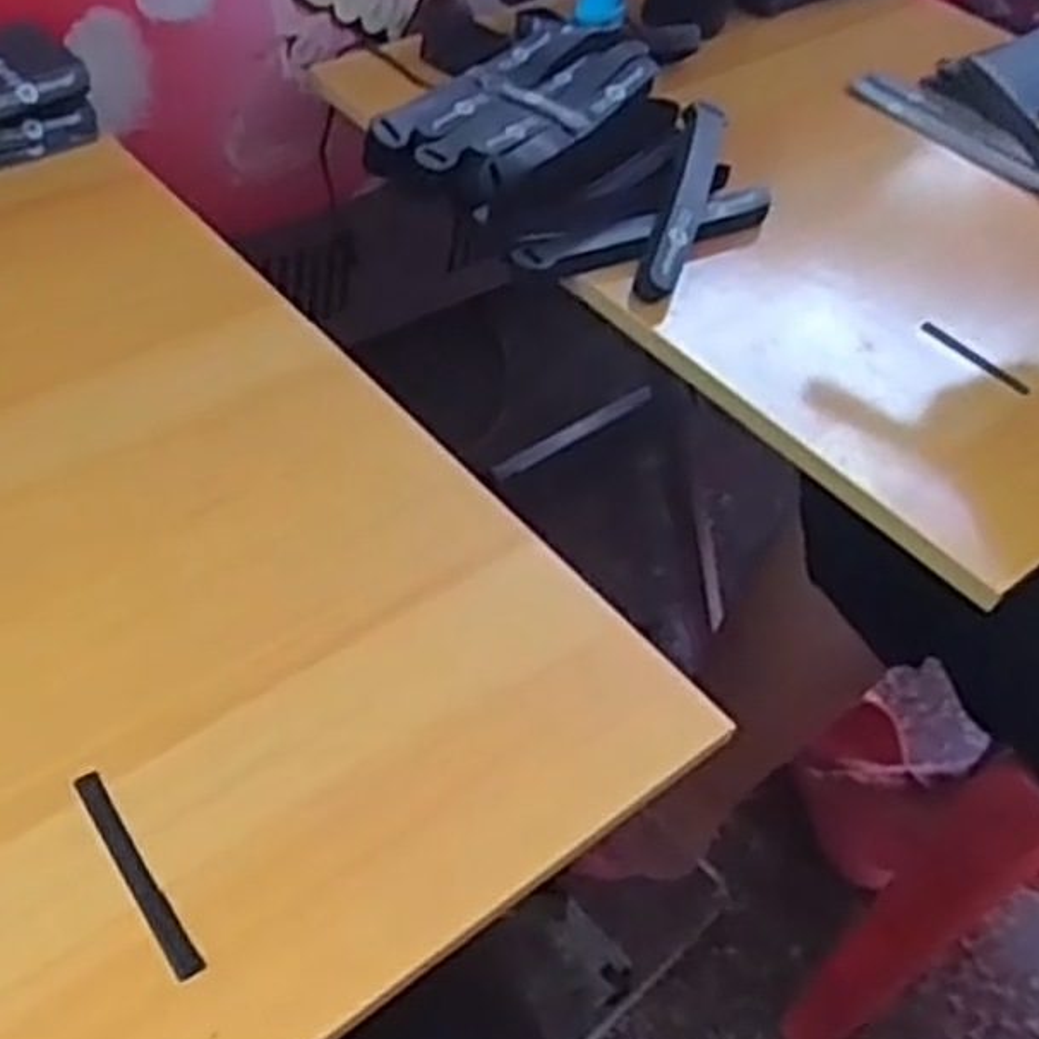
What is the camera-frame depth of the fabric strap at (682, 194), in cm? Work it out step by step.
Edge pixels: (713, 104), (652, 305)
Real span parallel to the image plane: about 13.7 cm
Span in the image = sqrt((713 - 652)^2 + (305 - 104)^2) = 210 px
Focal length: about 1230 px
Depth = focal length * real span / span in the image = 1230 * 13.7 / 210 = 80.2 cm
